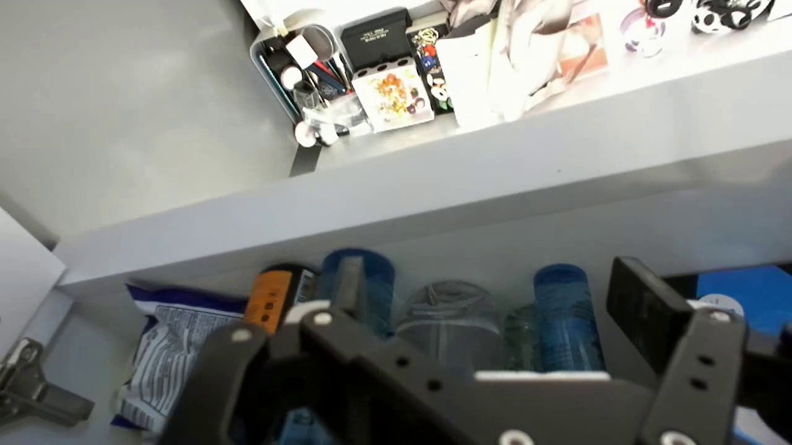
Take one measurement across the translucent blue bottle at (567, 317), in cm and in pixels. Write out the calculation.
True size ≈ 3.0 cm
Edges: (538, 321), (594, 315)
Size in the image = √((594 − 538)² + (321 − 315)²) = 56 px
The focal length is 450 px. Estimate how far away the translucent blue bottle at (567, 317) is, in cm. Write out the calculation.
Distance = focal length × true size ÷ size in the image = 450 × 3.0 ÷ 56 = 24.1 cm
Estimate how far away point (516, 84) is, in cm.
60.9
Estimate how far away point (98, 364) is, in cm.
37.2
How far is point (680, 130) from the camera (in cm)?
21.4
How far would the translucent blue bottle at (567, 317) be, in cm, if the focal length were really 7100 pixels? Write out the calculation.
Distance = focal length × true size ÷ size in the image = 7100 × 3.0 ÷ 56 = 380.4 cm
